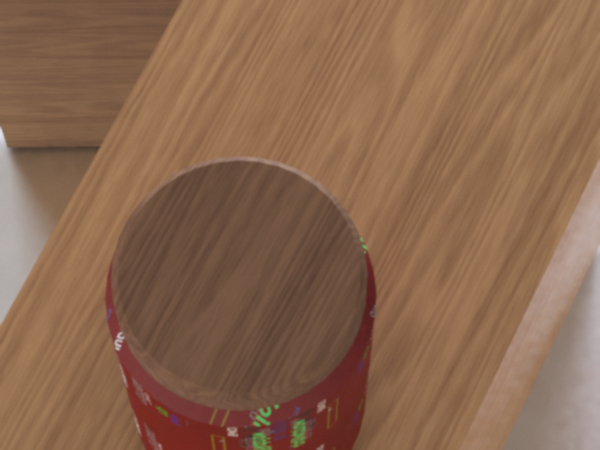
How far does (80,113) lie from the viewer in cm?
138.5

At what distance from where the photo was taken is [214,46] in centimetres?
80.3

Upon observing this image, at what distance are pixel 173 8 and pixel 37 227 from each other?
0.786ft

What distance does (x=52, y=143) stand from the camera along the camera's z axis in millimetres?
1432

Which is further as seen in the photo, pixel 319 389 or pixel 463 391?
pixel 463 391

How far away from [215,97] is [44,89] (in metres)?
0.565

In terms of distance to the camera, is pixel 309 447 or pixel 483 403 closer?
pixel 309 447

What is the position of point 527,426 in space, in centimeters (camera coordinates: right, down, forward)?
(13.9, 12.3, 138.2)

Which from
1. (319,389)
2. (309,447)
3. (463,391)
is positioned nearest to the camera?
(319,389)

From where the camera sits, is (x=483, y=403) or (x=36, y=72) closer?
(x=483, y=403)

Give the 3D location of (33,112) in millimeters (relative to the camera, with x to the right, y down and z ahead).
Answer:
(-163, -69, 1381)

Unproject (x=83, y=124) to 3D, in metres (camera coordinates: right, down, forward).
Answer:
(-0.134, -0.062, 1.401)

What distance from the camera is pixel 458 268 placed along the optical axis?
30.55 inches

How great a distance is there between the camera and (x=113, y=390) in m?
0.762

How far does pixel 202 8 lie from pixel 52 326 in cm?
12.8

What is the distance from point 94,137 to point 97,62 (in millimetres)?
121

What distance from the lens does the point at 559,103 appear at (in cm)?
79.6

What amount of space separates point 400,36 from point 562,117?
6.5 centimetres

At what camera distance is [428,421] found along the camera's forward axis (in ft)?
2.488

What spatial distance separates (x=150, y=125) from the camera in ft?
2.601

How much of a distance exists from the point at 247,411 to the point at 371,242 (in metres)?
0.159

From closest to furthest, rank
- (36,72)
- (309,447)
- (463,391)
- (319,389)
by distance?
(319,389) < (309,447) < (463,391) < (36,72)

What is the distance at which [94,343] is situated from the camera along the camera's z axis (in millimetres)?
767
